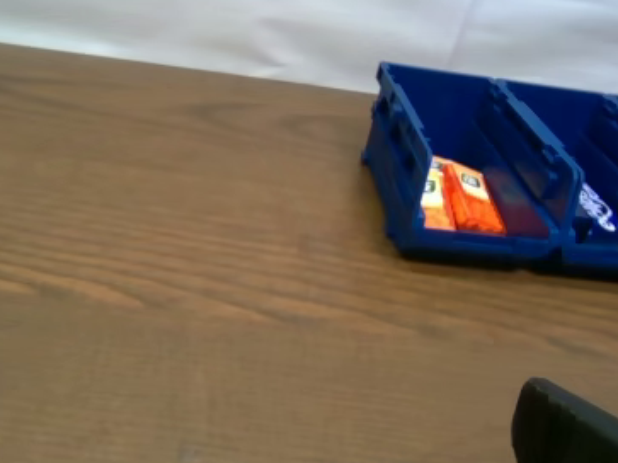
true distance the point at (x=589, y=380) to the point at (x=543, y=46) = 38.1 centimetres
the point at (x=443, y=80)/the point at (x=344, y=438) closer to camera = the point at (x=344, y=438)
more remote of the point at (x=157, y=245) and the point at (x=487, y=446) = the point at (x=157, y=245)
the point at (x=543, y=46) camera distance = 59.2 centimetres
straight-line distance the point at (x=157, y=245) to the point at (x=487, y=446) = 21.6 centimetres
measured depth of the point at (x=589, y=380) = 34.0 centimetres
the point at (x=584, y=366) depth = 34.9 centimetres
